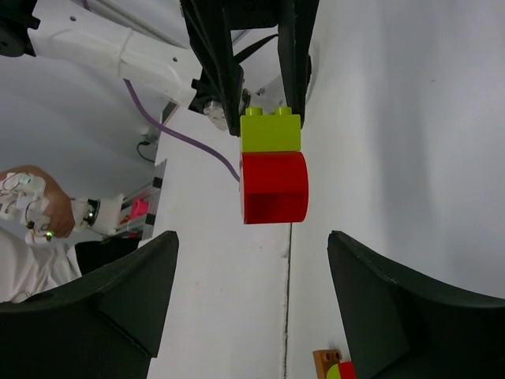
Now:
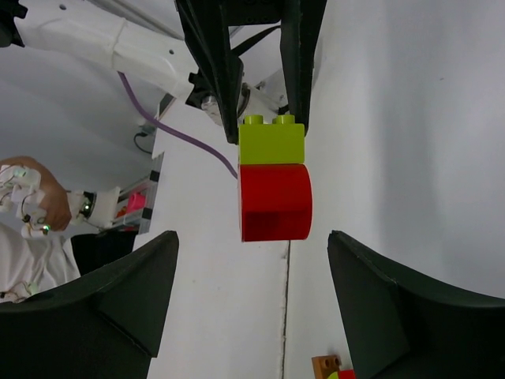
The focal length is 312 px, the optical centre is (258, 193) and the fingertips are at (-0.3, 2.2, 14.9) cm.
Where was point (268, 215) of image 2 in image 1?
[266, 199]
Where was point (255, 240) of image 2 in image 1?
[256, 222]
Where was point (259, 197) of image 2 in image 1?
[259, 181]
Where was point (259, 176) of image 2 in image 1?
[260, 162]
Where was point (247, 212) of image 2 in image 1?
[248, 194]
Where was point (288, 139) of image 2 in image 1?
[285, 128]
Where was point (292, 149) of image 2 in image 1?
[289, 137]
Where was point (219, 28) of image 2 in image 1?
[222, 28]
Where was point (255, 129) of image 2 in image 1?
[255, 120]
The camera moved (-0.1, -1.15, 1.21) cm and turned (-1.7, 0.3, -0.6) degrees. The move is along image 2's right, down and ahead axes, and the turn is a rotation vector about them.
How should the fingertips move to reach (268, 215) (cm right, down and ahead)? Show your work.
Match in image 1: (266, 199)
Lens distortion: small
With the camera's turn undone = (266, 199) rotated by (1.7, -0.3, 0.6) degrees = (264, 190)
Shift in y = 190 − 215 = -25 px
Pixels from centre = 190 − 193 = -3 px
Depth = (focal length × move down − pixels from centre × move ahead) / shift = (312 × (-1.15) − (-3) × 1.21) / (-25) = (-358.8 − (-3.63)) / (-25) = -355.17 / (-25) = 14.2 cm
Right of the camera = (x − centre x) × depth / focal length = (268 − 258) × 14.2 / 312 = 0.5 cm
Down from the camera = (y − centre y) × depth / focal length = (215 − 193) × 14.2 / 312 = 1.0 cm
Offset = (right, down, depth) − fingertips = (0.5, 1.0, 14.2) − (-0.3, 2.2, 14.9) = (0.8, -1.2, -0.7) cm
Between the fingers? maybe
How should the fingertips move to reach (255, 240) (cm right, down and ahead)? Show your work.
Match in image 1: (256, 222)
Lens distortion: small
With the camera's turn undone = (256, 222) rotated by (1.7, -0.3, 0.6) degrees = (254, 213)
Shift in y = 213 − 240 = -27 px
Pixels from centre = 213 − 193 = 20 px
Depth = (focal length × move down − pixels from centre × move ahead) / shift = (312 × (-1.15) − 20 × 1.21) / (-27) = (-358.8 − 24.2) / (-27) = -383 / (-27) = 14.2 cm
Right of the camera = (x − centre x) × depth / focal length = (255 − 258) × 14.2 / 312 = -0.1 cm
Down from the camera = (y − centre y) × depth / focal length = (240 − 193) × 14.2 / 312 = 2.1 cm
Offset = (right, down, depth) − fingertips = (-0.1, 2.1, 14.2) − (-0.3, 2.2, 14.9) = (0.2, -0.1, -0.7) cm
Between the fingers? yes
